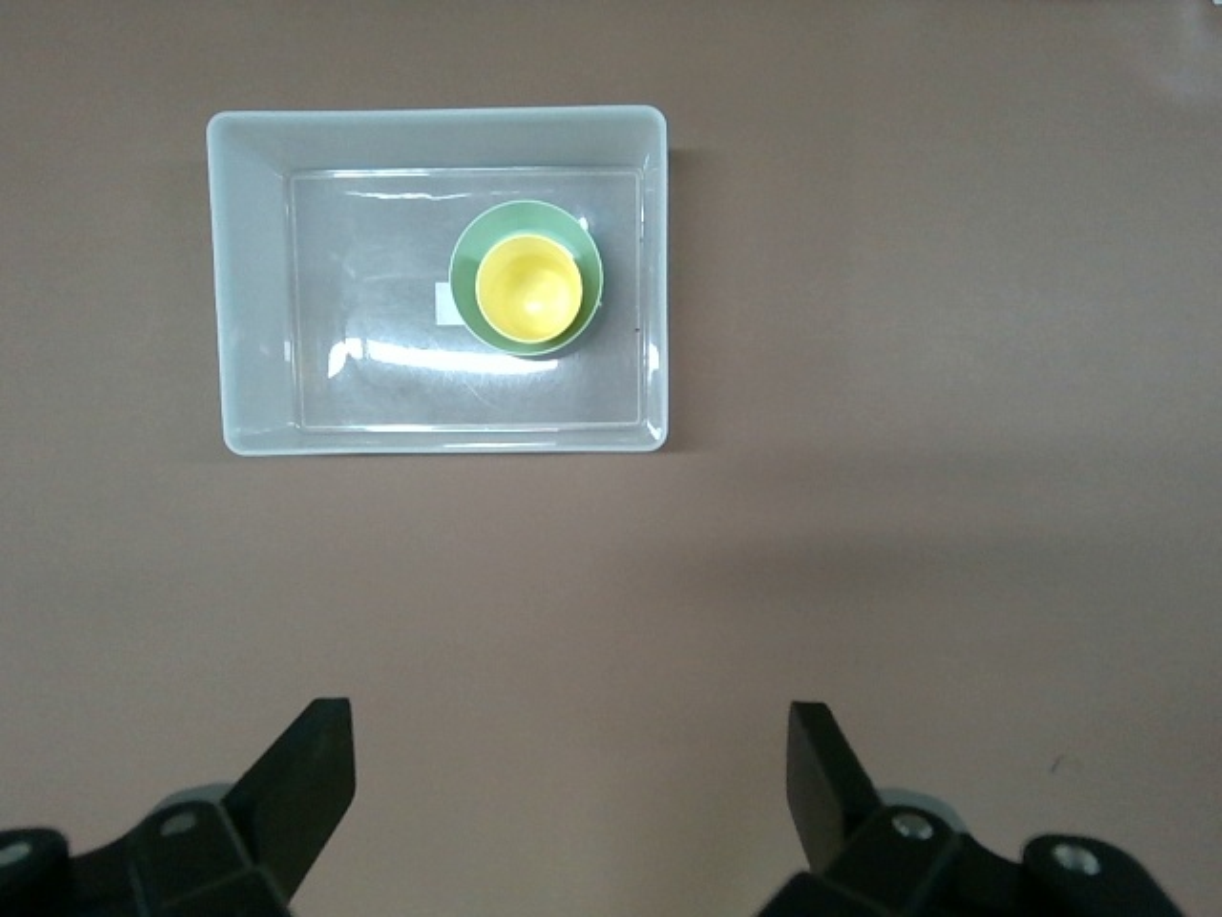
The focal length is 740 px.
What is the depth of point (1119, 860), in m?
0.10
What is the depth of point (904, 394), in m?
0.63
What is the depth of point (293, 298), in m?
0.62
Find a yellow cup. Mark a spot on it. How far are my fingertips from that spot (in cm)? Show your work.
Where the fingertips would meet: pixel (570, 746), depth: about 16.4 cm
Yellow cup: pixel (527, 277), depth: about 58.9 cm
Forward = object depth - fingertip depth = 58.9 - 16.4 = 42.5 cm
Right of the fingertips: about -6.1 cm
Down from the fingertips: about -21.2 cm
Total distance = sqrt(forward^2 + right^2 + down^2) = sqrt(42.5^2 + (-6.1)^2 + (-21.2)^2) = 47.9 cm
